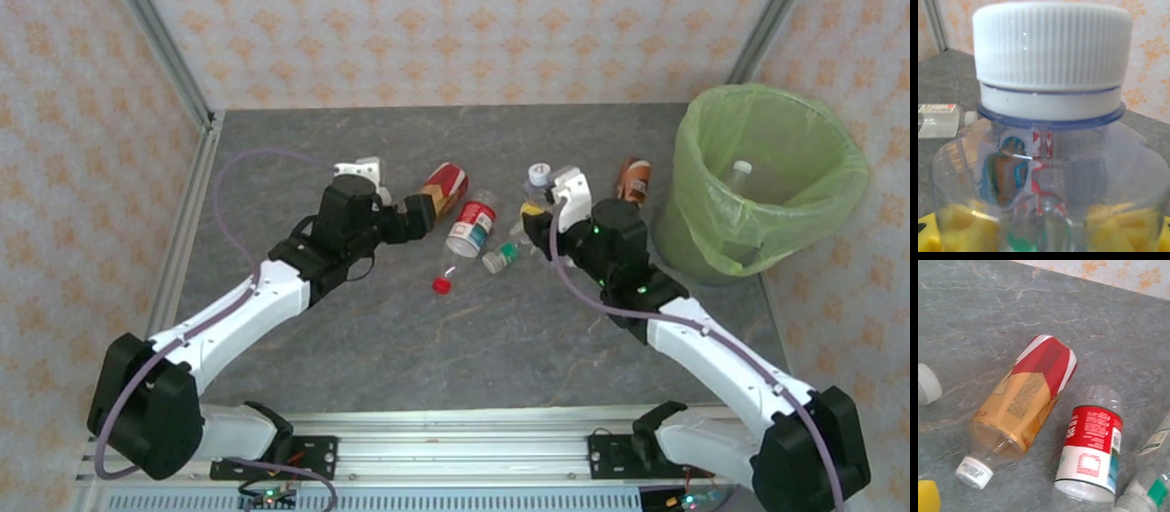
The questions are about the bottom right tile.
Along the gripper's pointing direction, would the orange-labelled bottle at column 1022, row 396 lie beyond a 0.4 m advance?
no
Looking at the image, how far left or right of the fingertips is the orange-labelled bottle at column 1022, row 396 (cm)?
4.1 to the left
